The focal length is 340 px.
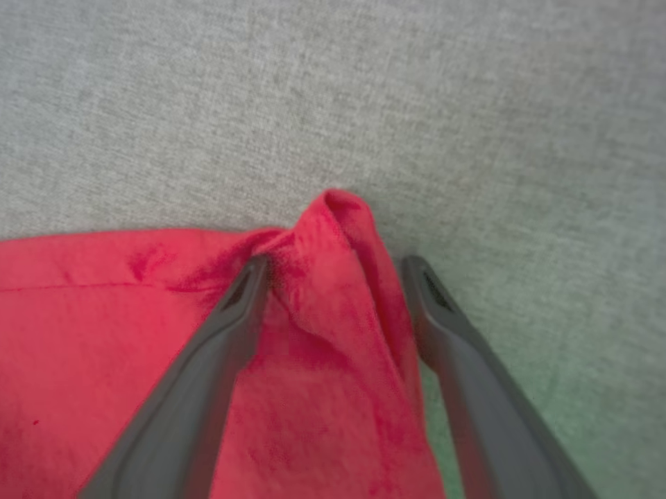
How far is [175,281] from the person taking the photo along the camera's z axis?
10.0cm

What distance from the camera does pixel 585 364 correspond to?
0.089 m

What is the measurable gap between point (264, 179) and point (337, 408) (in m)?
0.068

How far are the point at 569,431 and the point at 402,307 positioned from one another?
59 millimetres

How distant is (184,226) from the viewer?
10.0 cm

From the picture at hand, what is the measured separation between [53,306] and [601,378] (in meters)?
0.166

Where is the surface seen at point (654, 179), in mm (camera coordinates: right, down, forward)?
(79, -17, 80)

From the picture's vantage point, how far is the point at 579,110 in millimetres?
80

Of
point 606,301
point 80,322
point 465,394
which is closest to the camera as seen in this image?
point 465,394

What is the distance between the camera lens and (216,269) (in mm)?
98

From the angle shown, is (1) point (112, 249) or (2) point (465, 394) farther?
(1) point (112, 249)

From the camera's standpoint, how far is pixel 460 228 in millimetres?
88

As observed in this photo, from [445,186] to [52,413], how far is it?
0.493 ft

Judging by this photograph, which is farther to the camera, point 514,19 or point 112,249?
point 112,249

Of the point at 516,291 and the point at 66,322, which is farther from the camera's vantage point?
the point at 66,322

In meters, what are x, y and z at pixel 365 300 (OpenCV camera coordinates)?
(0.008, 0.013, 0.086)

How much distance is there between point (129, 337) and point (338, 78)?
99 mm

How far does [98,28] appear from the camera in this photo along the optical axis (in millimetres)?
96

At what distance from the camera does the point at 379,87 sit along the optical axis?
8.6 cm

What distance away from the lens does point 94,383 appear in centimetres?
10.9

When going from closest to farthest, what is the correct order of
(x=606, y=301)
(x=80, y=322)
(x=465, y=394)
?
(x=465, y=394)
(x=606, y=301)
(x=80, y=322)

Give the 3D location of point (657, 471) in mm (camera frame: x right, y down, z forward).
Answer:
(92, 63, 91)
